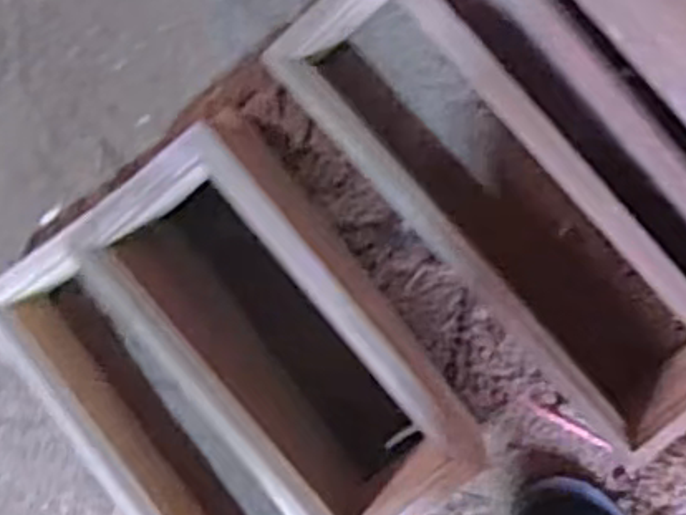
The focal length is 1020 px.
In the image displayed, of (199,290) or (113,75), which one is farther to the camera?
(113,75)

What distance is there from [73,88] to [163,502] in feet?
1.343

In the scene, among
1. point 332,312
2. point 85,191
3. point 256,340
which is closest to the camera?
point 332,312

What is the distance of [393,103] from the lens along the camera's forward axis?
993mm

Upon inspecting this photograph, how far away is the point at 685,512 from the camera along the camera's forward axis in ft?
3.334

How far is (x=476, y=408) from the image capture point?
1034 millimetres

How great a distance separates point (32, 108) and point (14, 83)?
0.096 feet

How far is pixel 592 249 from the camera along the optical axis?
3.219 ft

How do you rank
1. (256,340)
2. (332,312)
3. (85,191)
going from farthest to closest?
1. (85,191)
2. (256,340)
3. (332,312)

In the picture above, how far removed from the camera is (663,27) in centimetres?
74.0

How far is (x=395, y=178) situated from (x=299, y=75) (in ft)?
0.397

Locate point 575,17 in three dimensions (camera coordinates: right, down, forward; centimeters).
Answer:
(19.6, -20.3, 85.9)

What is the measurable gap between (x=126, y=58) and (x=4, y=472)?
43.8 cm

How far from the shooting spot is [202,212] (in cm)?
87.9

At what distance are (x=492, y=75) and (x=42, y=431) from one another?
56.9 centimetres

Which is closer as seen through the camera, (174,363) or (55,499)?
(174,363)

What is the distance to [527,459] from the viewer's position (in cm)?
103.4

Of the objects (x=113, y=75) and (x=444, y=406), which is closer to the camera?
(x=444, y=406)

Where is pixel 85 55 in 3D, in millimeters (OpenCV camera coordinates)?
(-251, -197, 1001)

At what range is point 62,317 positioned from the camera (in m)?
1.017

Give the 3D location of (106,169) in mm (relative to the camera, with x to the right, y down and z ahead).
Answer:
(-233, -86, 1011)

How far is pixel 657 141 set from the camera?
2.902ft

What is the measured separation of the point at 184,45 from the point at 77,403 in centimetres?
35.5
